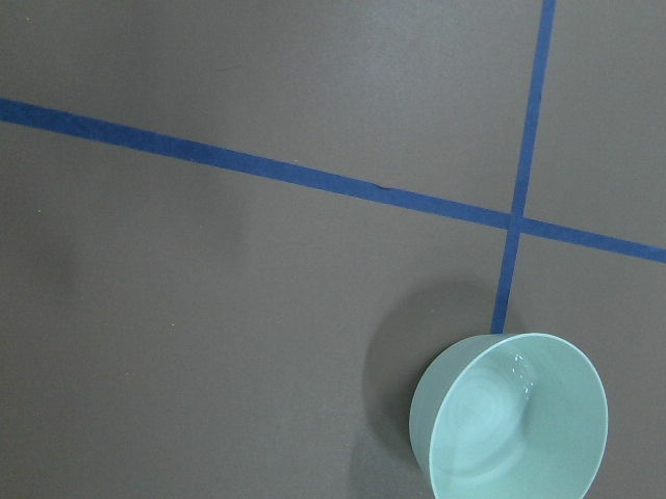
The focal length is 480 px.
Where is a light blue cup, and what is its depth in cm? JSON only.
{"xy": [510, 411], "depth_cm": 30.8}
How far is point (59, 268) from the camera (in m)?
0.223
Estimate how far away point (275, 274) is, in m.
0.256
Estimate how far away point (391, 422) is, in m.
0.286
